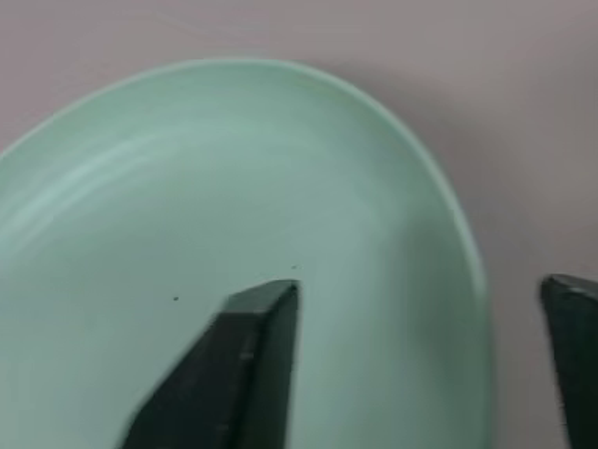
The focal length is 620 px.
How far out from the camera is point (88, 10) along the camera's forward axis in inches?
10.04

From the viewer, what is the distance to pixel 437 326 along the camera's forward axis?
13.0cm

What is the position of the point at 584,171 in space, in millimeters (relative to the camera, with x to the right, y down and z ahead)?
(69, -13, 143)

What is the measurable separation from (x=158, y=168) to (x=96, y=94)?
30 mm

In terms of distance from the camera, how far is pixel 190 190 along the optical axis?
0.19 metres

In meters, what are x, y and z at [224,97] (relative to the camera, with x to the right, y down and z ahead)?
(-0.021, -0.037, 0.181)

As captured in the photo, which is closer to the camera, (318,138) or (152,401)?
(152,401)

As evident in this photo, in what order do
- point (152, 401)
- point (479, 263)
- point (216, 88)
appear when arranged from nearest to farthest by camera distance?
point (152, 401)
point (479, 263)
point (216, 88)

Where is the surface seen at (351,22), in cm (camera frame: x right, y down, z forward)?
(1.7, -6.5, 19.8)

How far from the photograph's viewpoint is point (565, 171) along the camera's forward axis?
0.14 m

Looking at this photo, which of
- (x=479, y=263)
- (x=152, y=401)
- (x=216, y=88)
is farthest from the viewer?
(x=216, y=88)

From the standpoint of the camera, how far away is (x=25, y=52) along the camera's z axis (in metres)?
0.26

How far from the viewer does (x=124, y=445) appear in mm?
66

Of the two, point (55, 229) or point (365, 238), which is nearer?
point (365, 238)

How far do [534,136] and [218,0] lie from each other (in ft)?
0.43

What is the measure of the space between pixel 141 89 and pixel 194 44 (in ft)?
0.14

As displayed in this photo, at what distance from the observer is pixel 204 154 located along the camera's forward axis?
0.617 ft

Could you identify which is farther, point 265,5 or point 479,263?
point 265,5

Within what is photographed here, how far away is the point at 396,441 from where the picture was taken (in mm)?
121

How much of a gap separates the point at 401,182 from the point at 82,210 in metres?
0.11

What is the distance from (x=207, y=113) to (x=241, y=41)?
0.04m

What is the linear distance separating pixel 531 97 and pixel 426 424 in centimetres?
9.0

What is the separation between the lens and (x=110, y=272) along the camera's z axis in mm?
196
